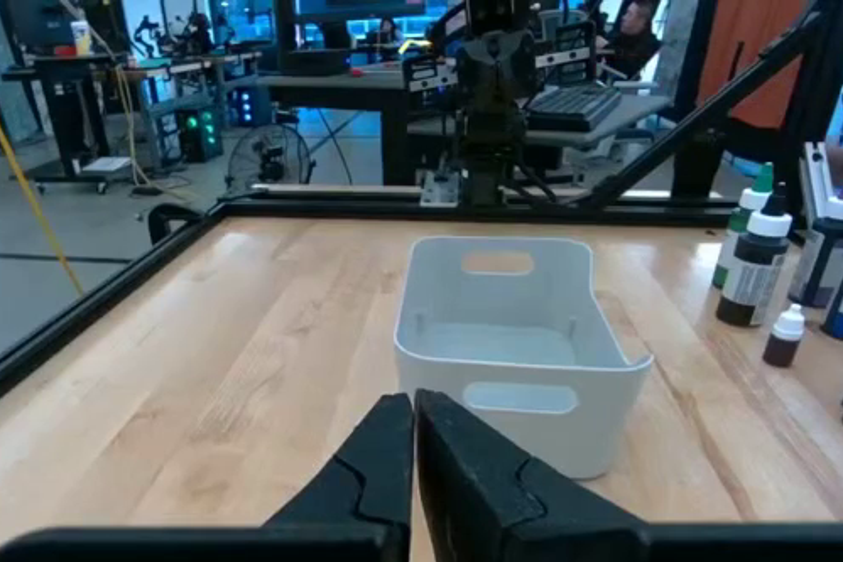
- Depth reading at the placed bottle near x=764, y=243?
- 17.3 inches.
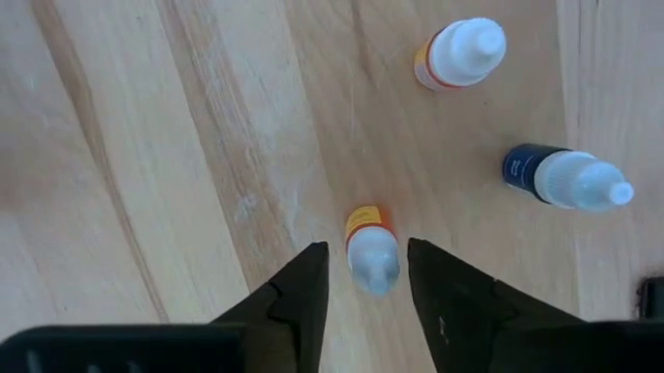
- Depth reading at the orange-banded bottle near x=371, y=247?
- 4.0 inches.
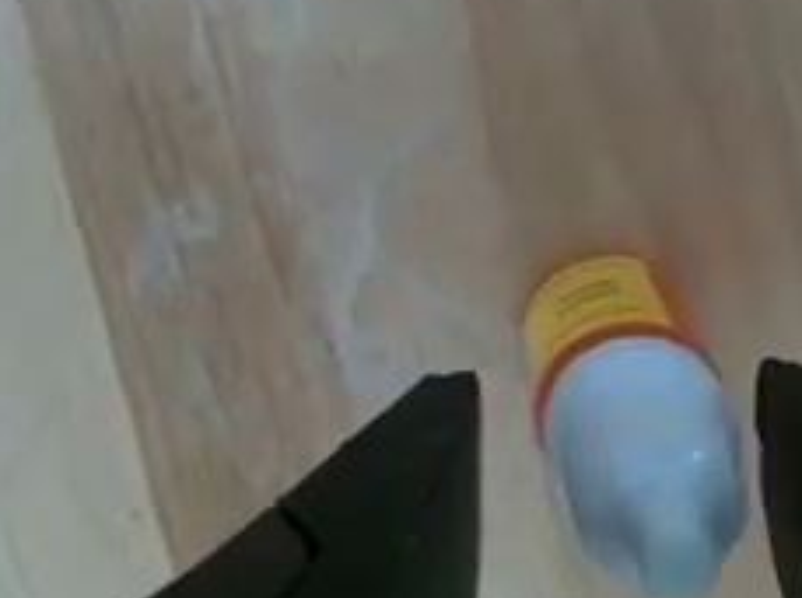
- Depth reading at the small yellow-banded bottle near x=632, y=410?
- 3.7 inches.
